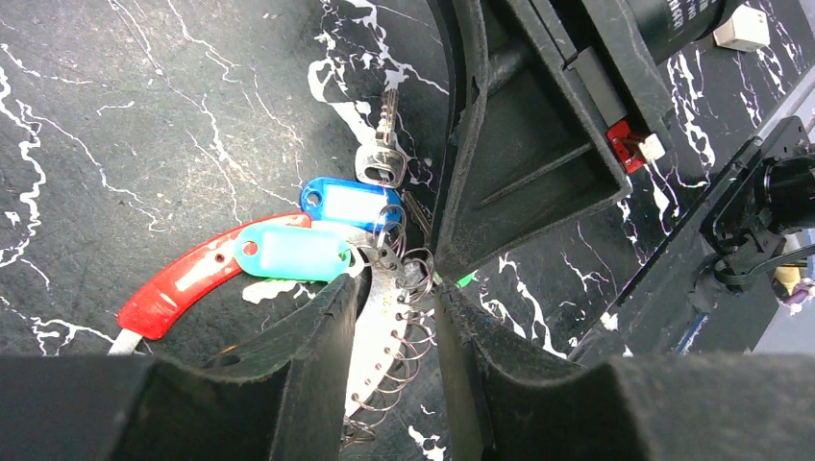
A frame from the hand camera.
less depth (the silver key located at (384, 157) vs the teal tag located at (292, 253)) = teal tag
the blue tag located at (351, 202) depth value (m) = 0.195
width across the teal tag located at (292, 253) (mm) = 22
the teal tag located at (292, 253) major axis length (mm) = 48
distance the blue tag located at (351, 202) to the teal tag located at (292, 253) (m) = 0.038
